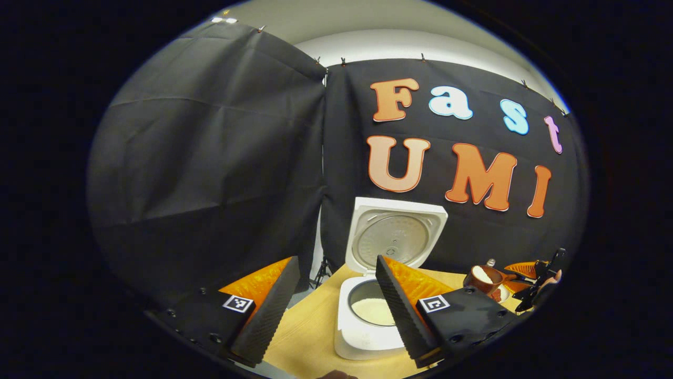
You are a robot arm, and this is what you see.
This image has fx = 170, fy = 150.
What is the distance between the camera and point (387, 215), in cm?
It's 36.0 cm away.
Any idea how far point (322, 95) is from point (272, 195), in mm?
Roughly 876 mm in a straight line.
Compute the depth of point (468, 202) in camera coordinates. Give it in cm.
Approximately 63.5 cm.
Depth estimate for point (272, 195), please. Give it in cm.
Roughly 73.3 cm.
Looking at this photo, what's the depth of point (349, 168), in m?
The camera is 1.025 m from point (349, 168).
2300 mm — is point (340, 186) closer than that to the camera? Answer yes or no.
Yes
